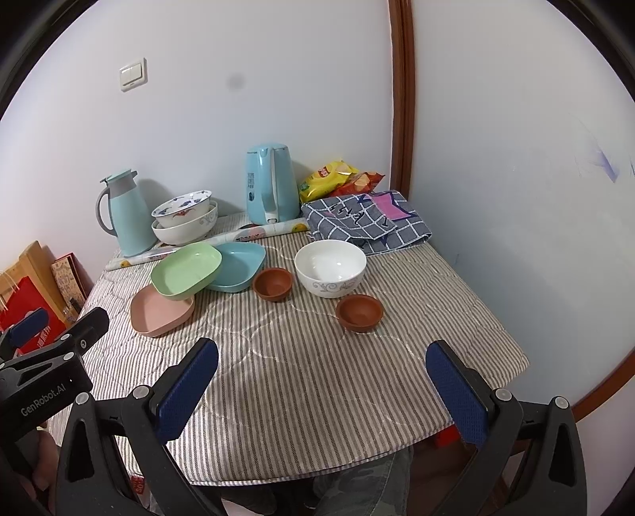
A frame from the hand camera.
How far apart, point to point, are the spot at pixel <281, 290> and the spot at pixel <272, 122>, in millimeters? 494 mm.
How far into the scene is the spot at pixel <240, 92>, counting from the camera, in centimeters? 52.0 cm.
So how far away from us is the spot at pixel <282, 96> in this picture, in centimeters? 55.9 cm.
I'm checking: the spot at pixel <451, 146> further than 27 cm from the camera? Yes.
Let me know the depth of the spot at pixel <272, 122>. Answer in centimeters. 60.1 cm.
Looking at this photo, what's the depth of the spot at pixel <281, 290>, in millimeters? 432 mm.
